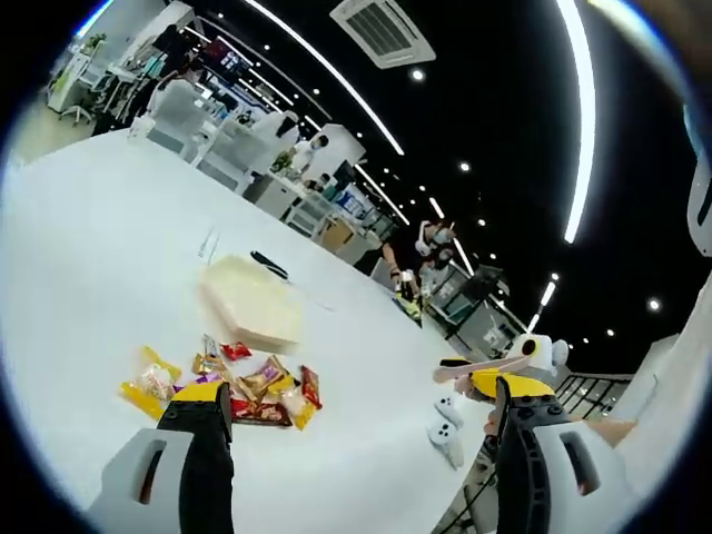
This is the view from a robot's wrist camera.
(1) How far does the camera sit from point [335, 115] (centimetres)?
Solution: Its depth is about 496.3 centimetres.
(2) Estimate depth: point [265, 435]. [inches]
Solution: The camera is 8.4 inches from point [265, 435].
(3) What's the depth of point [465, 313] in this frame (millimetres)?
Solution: The camera is 2058 millimetres from point [465, 313].
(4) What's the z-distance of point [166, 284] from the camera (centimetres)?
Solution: Point [166, 284] sits about 26.6 centimetres away.
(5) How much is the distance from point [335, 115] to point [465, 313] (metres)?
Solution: 5.477 metres or so.
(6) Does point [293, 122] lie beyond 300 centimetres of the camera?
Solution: No
